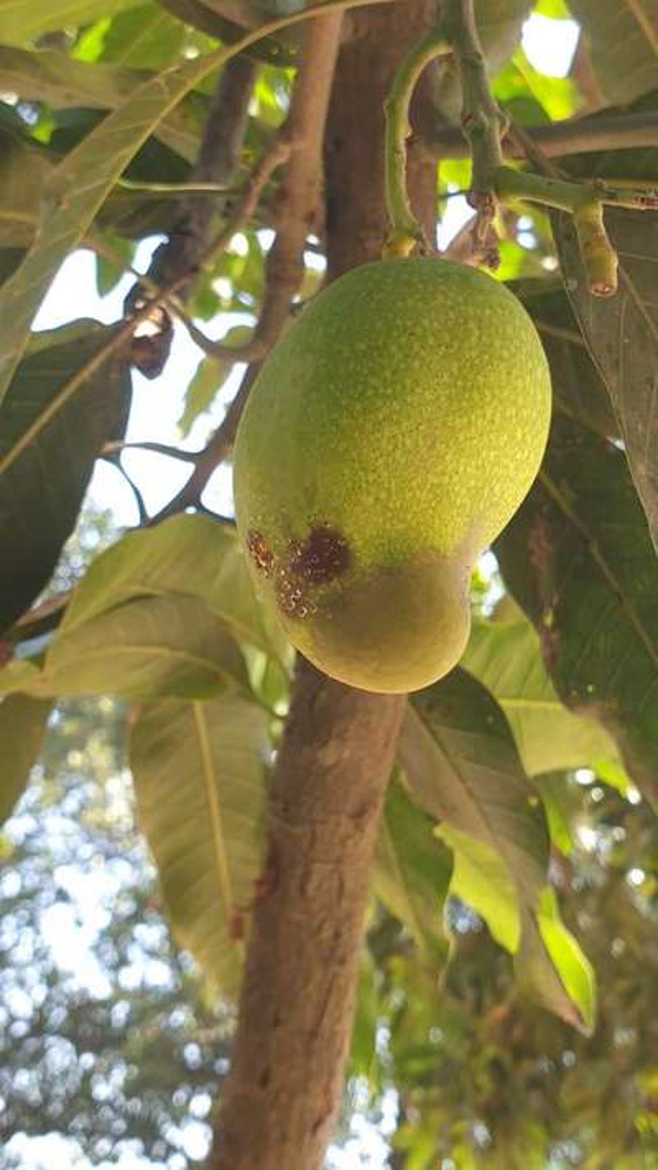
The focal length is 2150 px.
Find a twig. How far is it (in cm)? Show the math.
Pixel: (285, 241)
Edge pixels: (196, 502), (339, 18)
Size in pixels = sqrt((339 - 196)^2 + (502 - 18)^2) = 505 px
True size ≈ 15.3 cm
Depth = focal length * true size / size in pixels = 2150 * 15.3 / 505 = 65.1 cm
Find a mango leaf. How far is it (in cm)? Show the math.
Pixel: (487, 820)
Edge pixels: (435, 685), (579, 1027)
Size in pixels = sqrt((579 - 435)^2 + (1027 - 685)^2) = 371 px
True size ≈ 12.2 cm
Depth = focal length * true size / size in pixels = 2150 * 12.2 / 371 = 70.7 cm
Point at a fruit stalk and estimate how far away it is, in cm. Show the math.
Pixel: (397, 145)
Edge pixels: (392, 257), (421, 37)
Size in pixels = sqrt((421 - 392)^2 + (257 - 37)^2) = 222 px
True size ≈ 4.9 cm
Depth = focal length * true size / size in pixels = 2150 * 4.9 / 222 = 47.5 cm
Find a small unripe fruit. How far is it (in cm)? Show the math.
Pixel: (390, 464)
Edge pixels: (338, 675), (440, 260)
Size in pixels = sqrt((440 - 338)^2 + (675 - 260)^2) = 427 px
True size ≈ 8.5 cm
Depth = focal length * true size / size in pixels = 2150 * 8.5 / 427 = 42.8 cm
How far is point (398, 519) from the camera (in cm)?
42.7
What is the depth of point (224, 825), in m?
0.804
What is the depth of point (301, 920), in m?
0.641
